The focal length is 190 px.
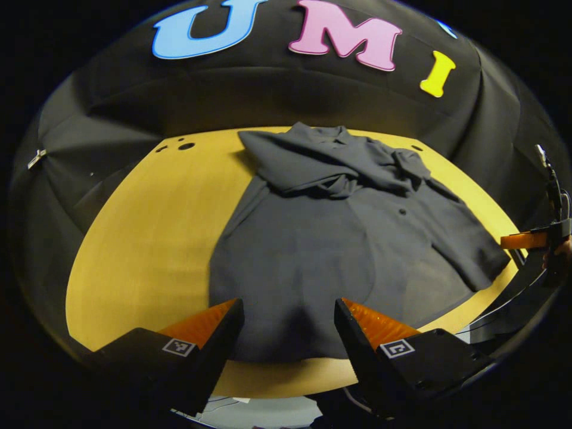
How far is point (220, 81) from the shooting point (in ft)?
1.350

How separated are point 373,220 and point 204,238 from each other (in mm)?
234

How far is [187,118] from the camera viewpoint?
50.6 centimetres

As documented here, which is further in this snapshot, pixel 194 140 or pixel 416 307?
pixel 194 140

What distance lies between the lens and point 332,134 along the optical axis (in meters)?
0.563

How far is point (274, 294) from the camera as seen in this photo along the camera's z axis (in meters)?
0.173

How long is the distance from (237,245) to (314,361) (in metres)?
0.167

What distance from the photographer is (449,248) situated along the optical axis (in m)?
0.195

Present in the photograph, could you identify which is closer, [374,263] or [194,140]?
[374,263]

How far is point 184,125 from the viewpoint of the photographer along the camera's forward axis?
20.73 inches

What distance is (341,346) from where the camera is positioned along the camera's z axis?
0.417 ft

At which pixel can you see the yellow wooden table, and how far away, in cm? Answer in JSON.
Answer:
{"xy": [148, 238], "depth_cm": 22.8}

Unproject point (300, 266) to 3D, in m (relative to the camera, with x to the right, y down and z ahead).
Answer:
(0.015, 0.063, 0.198)

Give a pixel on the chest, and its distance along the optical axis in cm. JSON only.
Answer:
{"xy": [339, 170], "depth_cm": 29.1}

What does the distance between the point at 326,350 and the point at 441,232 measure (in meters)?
0.250

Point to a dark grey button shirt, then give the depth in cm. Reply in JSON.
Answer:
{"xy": [322, 238], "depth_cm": 22.9}

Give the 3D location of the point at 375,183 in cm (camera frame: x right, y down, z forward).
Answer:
(15.1, -6.1, 29.3)

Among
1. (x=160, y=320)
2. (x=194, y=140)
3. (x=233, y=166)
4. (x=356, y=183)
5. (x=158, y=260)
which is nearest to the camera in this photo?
(x=160, y=320)

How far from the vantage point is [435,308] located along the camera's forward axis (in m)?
0.141

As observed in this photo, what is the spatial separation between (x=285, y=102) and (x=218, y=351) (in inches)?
26.22
